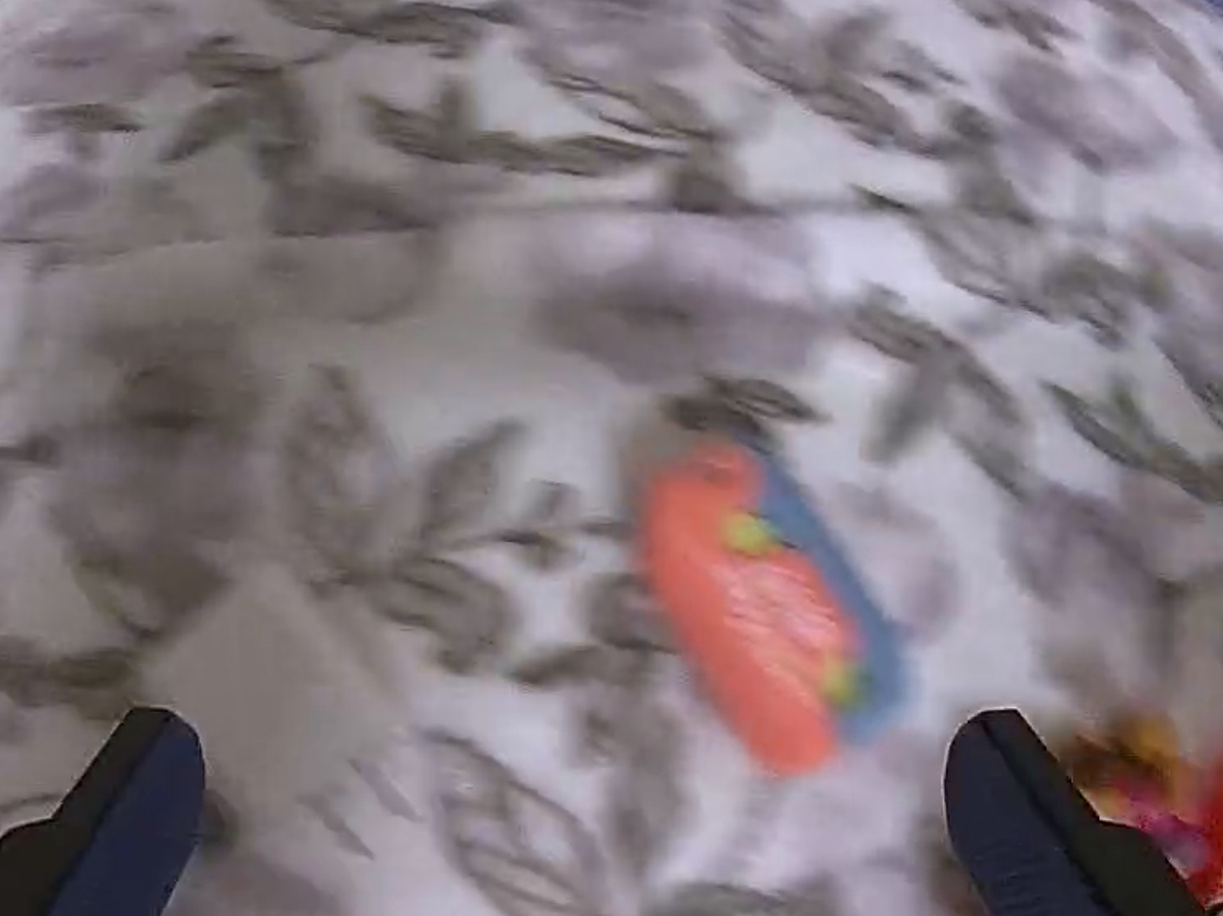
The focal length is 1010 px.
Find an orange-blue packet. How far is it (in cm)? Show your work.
Pixel: (787, 640)
Opposite edges: (667, 458), (855, 745)
Span in the image = sqrt((855 - 667)^2 + (745 - 458)^2) = 343 px
Physical span: about 7.3 cm
Distance = focal length * physical span / span in the image = 1010 * 7.3 / 343 = 21.5 cm
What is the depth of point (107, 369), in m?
0.238
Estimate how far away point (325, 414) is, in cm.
23.8
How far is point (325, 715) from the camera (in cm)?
21.2
